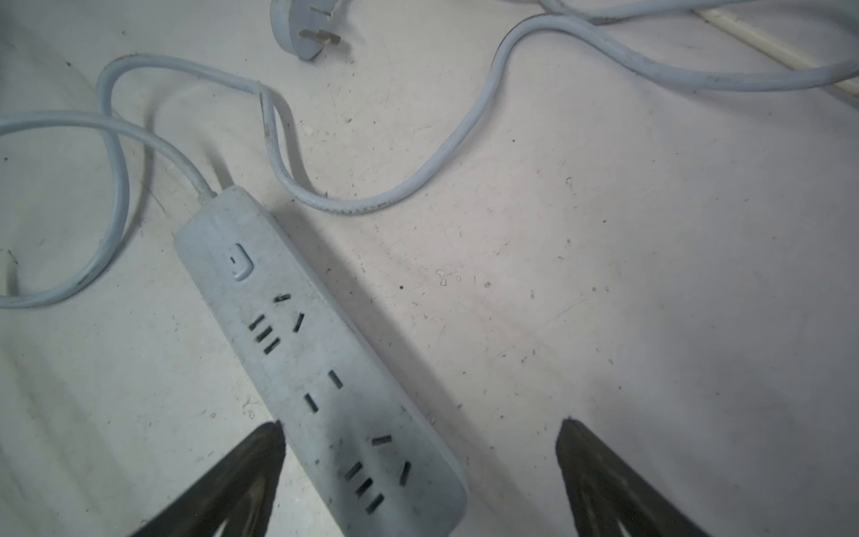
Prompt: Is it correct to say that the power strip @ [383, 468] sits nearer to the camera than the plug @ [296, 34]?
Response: Yes.

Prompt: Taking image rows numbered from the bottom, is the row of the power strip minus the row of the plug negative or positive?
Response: Negative.

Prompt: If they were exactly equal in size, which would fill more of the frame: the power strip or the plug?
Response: The power strip.

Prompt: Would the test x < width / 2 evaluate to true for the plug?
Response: Yes.

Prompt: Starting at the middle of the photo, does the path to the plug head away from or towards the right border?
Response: Away from.

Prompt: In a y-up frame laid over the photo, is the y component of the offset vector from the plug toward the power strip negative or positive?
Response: Negative.

